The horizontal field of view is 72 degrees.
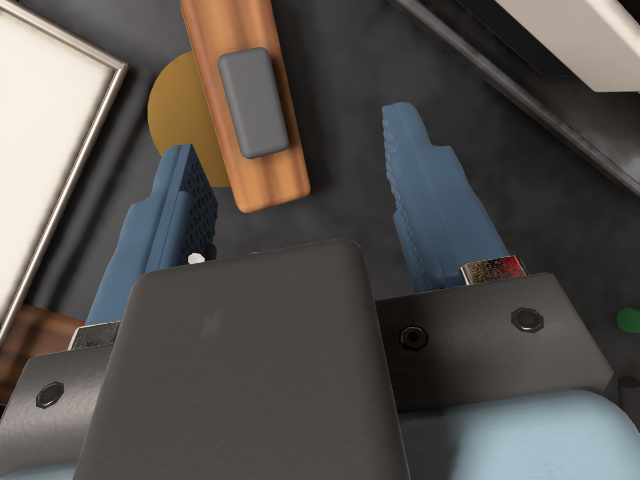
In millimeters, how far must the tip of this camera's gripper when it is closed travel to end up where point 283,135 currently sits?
113

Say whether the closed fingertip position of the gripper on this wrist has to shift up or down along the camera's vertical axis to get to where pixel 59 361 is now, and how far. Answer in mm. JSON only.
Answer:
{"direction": "down", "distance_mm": 51}

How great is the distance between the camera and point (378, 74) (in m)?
0.310

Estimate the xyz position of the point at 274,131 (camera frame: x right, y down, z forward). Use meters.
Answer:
(-0.027, -0.064, 0.260)

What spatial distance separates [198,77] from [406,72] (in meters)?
0.147

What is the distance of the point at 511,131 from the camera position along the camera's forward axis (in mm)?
359

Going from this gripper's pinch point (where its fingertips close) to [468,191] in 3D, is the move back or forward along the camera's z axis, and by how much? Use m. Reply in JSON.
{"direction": "back", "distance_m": 0.049}

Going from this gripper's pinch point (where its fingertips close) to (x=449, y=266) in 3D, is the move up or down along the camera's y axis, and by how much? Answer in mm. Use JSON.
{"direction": "down", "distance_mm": 34}

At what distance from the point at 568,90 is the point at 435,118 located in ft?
0.354

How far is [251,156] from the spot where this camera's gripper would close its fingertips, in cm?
11.2

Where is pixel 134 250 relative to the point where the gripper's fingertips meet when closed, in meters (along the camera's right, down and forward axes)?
(-0.038, 0.032, -0.044)

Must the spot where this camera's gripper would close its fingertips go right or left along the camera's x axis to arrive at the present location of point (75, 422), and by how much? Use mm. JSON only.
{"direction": "left", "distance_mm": 29}

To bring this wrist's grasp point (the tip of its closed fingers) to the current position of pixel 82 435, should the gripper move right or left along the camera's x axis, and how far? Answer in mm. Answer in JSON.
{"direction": "left", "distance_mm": 27}

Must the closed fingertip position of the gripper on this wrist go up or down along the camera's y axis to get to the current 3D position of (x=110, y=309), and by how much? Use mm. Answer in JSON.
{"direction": "down", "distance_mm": 44}

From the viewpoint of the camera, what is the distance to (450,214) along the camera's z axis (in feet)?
0.330

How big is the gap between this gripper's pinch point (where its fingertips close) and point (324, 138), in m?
0.163

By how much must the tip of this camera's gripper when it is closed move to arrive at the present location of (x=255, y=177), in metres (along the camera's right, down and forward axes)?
(-0.031, -0.010, 0.119)

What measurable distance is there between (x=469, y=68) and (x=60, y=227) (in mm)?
307

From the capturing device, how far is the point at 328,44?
0.294 meters

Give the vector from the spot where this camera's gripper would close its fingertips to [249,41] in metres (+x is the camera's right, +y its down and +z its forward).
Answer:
(-0.031, -0.085, 0.095)
